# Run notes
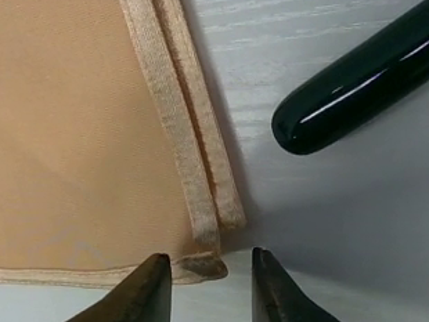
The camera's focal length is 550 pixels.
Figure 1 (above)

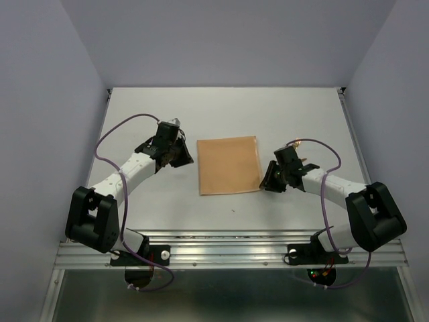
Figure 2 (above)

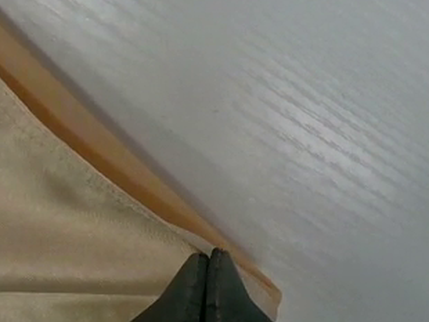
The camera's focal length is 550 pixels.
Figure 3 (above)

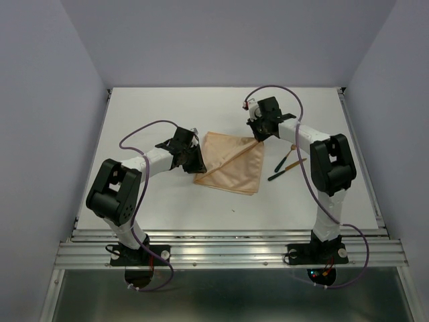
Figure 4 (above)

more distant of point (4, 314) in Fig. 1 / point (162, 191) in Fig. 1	point (4, 314) in Fig. 1
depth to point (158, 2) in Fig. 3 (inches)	6.8
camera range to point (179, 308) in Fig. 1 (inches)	7.0
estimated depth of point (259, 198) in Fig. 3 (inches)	7.2
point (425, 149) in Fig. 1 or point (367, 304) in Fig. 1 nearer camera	point (425, 149) in Fig. 1
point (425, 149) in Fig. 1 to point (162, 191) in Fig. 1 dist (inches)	2.8
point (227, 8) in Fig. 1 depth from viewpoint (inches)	4.9
